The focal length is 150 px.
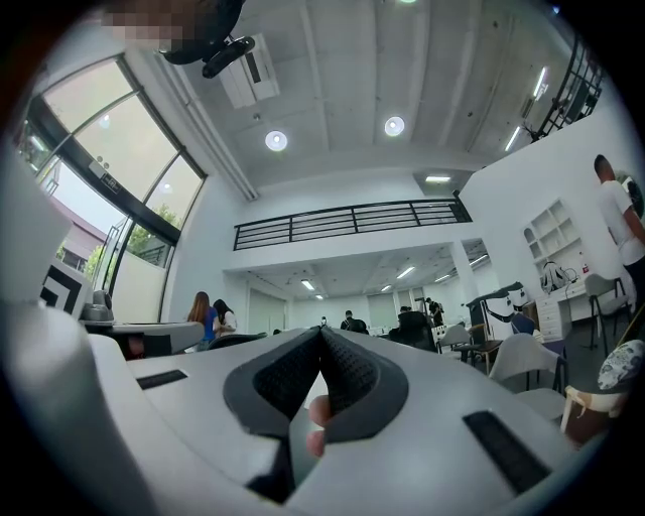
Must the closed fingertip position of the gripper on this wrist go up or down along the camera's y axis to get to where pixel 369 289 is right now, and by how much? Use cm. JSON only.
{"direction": "down", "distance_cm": 141.4}

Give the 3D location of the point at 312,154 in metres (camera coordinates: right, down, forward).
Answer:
(-0.325, -3.171, 4.286)

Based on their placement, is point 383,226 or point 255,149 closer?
point 383,226

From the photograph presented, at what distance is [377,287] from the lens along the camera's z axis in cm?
612.9

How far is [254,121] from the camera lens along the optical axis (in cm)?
307.5

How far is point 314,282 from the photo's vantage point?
5.255 m

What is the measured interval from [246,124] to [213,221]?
9.242ft

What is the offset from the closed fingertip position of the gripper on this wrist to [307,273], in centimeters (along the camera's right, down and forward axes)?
(-44.0, 48.6, 427.3)

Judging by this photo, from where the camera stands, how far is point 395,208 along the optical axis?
343.0cm

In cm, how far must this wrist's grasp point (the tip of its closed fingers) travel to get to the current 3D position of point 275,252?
314.1

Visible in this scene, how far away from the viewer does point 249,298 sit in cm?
395.0

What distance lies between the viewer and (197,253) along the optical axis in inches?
94.80

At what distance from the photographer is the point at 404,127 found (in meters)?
3.603

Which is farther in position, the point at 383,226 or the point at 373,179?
the point at 373,179

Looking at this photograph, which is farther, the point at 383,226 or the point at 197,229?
the point at 383,226

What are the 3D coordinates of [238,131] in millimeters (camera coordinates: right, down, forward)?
(-2363, -3447, 3212)

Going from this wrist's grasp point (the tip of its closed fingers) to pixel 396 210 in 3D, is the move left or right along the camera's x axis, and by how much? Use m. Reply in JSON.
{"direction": "right", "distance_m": 1.734}

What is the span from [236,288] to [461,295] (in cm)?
893.9

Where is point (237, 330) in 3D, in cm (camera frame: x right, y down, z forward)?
(-211.4, 184.8, 323.6)

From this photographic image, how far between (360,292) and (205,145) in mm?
7038

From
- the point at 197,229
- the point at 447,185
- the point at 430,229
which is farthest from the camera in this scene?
the point at 447,185

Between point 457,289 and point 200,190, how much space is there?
32.940 ft

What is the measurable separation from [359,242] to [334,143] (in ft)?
11.486

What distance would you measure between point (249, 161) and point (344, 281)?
16.849 ft

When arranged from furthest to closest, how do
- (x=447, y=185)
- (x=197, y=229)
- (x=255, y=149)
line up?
(x=447, y=185) → (x=255, y=149) → (x=197, y=229)

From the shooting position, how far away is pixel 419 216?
3240 mm

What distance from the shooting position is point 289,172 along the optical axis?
4.099 metres
